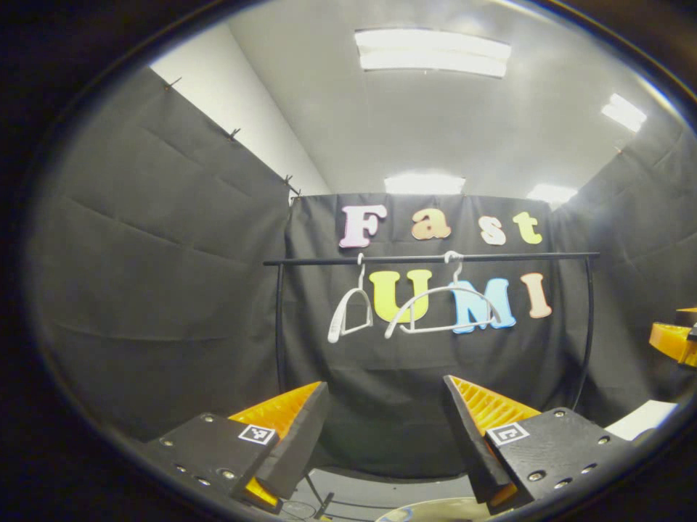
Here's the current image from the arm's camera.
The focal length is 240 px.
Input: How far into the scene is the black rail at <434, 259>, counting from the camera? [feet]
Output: Approximately 1.8 ft.
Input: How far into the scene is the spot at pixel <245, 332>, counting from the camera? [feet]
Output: Approximately 3.3 ft.
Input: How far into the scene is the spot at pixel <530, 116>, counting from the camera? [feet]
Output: Approximately 4.3 ft.
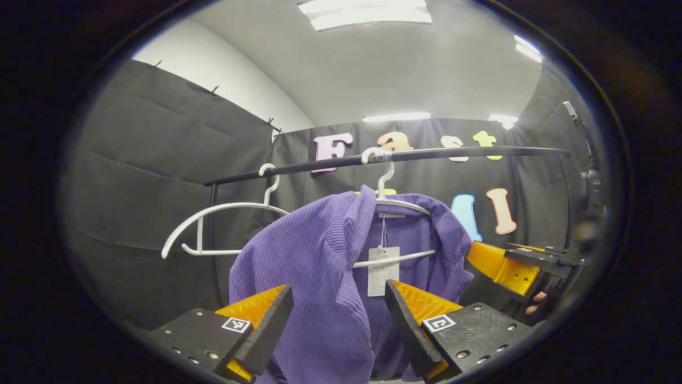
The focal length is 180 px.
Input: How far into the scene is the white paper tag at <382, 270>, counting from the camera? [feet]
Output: Approximately 0.9 ft.
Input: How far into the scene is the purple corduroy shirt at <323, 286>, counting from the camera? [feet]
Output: Approximately 0.6 ft.
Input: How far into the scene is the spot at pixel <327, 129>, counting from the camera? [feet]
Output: Approximately 4.5 ft.
